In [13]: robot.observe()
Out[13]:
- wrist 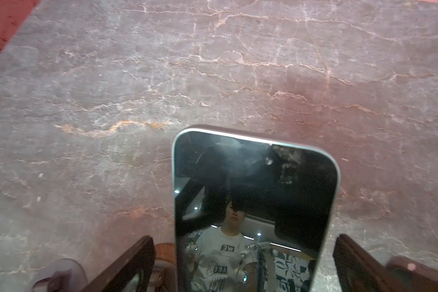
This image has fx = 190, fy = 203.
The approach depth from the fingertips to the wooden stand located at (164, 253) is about 6 centimetres.
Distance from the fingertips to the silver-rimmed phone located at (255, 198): 3 centimetres.
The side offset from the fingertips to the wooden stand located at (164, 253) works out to 8 centimetres left.
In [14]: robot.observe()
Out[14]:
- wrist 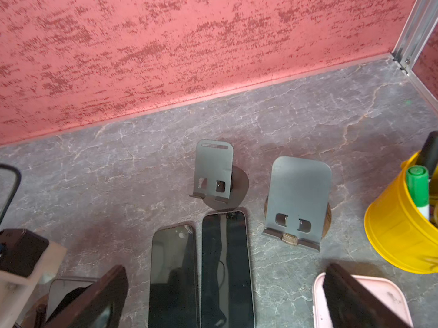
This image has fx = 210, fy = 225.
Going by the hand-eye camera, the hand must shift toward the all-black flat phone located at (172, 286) down.
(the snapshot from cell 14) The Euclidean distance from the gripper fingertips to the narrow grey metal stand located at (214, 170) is 21 centimetres.
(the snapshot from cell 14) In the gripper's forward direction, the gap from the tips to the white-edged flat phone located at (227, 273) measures 13 centimetres.
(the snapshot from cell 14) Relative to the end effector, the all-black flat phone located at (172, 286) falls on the left.
